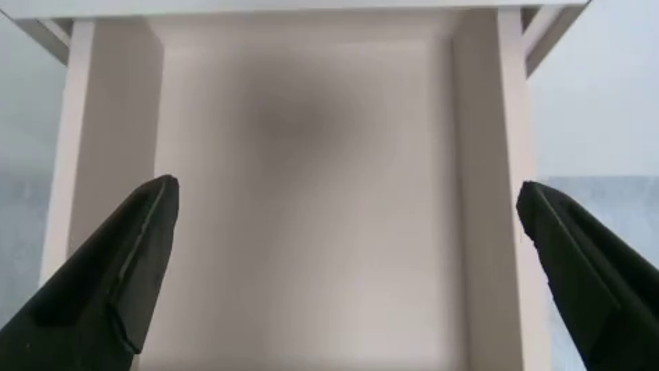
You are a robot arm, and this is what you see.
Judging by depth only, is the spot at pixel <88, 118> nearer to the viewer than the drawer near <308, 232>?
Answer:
yep
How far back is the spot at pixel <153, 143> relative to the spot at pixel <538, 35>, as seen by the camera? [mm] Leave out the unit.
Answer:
113
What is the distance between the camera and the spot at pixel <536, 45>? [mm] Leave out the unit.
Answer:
381
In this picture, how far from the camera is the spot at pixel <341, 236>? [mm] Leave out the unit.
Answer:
480
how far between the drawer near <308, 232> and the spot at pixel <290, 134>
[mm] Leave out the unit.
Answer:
111
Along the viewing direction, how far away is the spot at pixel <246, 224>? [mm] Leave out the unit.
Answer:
486
